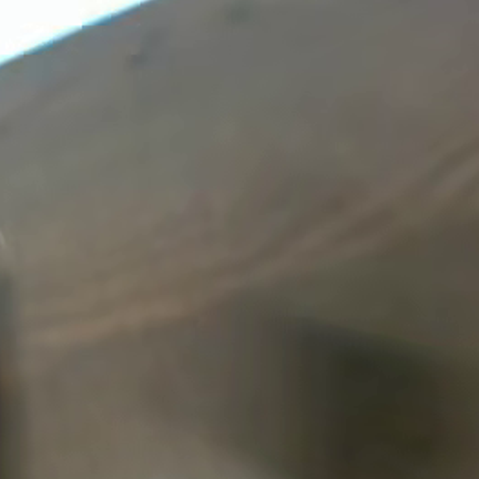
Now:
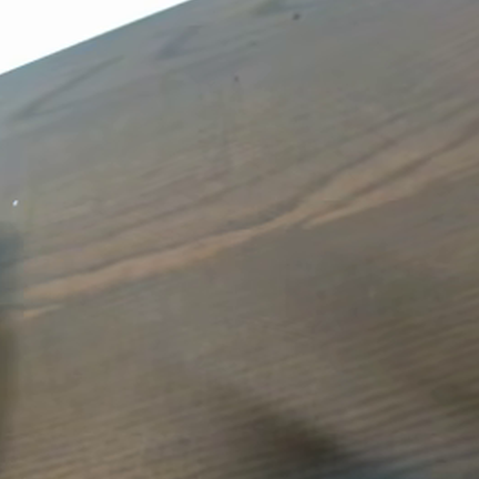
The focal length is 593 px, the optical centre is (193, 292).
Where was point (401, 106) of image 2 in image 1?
[367, 144]
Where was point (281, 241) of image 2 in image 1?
[263, 290]
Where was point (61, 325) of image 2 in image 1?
[64, 375]
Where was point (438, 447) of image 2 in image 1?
out of view
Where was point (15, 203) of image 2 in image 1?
[0, 236]
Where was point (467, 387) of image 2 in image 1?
[431, 441]
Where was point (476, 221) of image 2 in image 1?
[437, 275]
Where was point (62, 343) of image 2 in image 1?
[68, 394]
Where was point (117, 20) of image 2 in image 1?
[77, 20]
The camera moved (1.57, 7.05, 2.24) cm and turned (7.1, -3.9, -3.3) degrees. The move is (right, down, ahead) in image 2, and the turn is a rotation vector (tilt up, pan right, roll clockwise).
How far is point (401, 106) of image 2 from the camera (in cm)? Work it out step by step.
In image 1: (367, 144)
Lens distortion: small
Without the rotation = (367, 144) rotated by (-7.1, 3.9, 3.3) degrees = (414, 229)
Disparity in y = 229 - 106 = 123 px
Pixels from centre = 229 - 292 = -63 px
Depth = (focal length × move down - pixels from centre × move ahead) / disparity = (593 × 7.05 - (-63) × 2.24) / 123 = (4180.65 - (-141.12)) / 123 = 4321.77 / 123 = 35.1 cm
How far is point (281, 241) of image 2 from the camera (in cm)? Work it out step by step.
In image 1: (263, 290)
Lens distortion: small
Without the rotation = (263, 290) rotated by (-7.1, 3.9, 3.3) degrees = (303, 369)
Disparity in y = 369 - 241 = 128 px
Pixels from centre = 369 - 292 = 77 px
Depth = (focal length × move down - pixels from centre × move ahead) / disparity = (593 × 7.05 - 77 × 2.24) / 128 = (4180.65 - 172.48) / 128 = 4008.17 / 128 = 31.3 cm
